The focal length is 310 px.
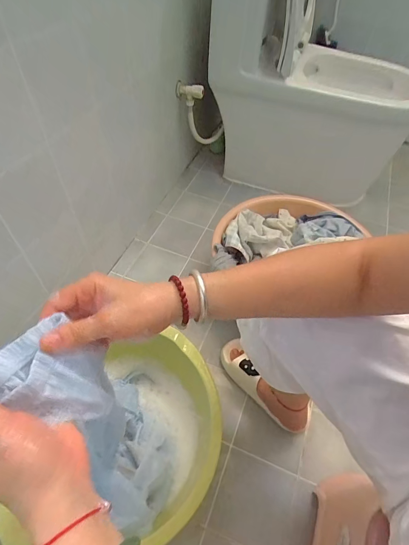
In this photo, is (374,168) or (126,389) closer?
(126,389)

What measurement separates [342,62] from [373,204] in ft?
1.851

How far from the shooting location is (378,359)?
362 mm

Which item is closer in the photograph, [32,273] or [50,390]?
[50,390]

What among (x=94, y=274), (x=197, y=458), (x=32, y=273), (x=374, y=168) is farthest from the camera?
(x=374, y=168)

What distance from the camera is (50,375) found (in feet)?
0.800

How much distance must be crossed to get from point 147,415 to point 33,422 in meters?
0.477

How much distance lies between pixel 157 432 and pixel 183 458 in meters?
0.071

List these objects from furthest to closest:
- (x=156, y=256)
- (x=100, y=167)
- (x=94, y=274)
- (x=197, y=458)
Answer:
1. (x=156, y=256)
2. (x=100, y=167)
3. (x=197, y=458)
4. (x=94, y=274)

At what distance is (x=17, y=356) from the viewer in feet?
0.795

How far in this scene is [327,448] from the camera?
68.4 cm

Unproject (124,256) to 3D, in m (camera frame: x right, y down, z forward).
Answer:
(-0.264, -0.052, 1.016)

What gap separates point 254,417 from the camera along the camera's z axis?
0.732 m

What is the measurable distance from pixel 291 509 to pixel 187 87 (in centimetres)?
121.0

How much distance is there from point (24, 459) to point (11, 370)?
0.232 feet

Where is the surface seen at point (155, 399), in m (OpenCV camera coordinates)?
(-0.107, 0.276, 0.672)

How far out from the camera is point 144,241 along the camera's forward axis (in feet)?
3.475

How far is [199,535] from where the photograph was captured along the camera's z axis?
59.2 centimetres

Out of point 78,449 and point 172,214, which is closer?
point 78,449

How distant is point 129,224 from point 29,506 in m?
0.903

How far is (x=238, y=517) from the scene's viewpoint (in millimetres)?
621

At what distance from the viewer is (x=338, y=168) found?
122.7 centimetres

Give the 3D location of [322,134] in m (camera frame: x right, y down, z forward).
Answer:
(0.409, -0.475, 1.065)
